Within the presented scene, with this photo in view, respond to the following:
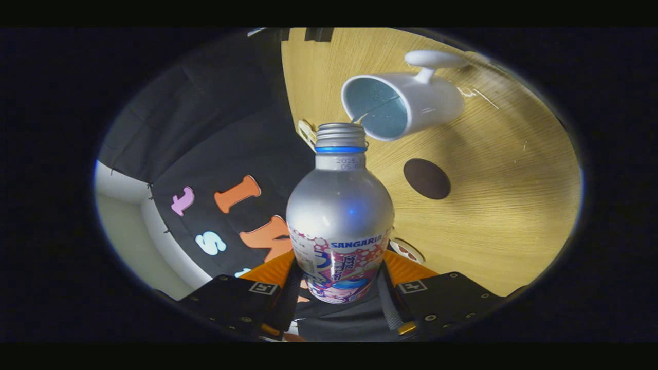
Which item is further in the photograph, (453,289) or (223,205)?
(223,205)

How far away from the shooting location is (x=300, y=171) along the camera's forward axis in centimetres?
77.3

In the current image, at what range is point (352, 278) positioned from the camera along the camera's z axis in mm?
91

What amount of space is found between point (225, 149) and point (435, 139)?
2.838 ft

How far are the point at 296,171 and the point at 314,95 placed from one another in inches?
20.13

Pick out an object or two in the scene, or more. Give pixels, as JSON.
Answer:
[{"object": "white cup", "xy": [406, 105]}]

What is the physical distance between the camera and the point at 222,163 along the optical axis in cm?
69.4

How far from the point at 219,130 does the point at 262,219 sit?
583mm

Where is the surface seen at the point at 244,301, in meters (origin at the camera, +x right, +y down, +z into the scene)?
(-0.042, 0.059, 0.054)

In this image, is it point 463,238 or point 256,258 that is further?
point 256,258

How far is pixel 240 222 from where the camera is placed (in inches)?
28.06

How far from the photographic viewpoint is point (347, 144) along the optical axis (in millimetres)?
78

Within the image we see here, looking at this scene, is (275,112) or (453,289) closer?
(453,289)

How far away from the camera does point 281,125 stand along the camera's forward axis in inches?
29.46

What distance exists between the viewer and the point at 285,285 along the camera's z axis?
0.263 feet

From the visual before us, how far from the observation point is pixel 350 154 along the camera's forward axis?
0.079 meters

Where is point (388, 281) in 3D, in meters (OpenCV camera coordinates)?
(0.033, 0.061, 0.082)

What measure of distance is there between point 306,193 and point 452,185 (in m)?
0.167
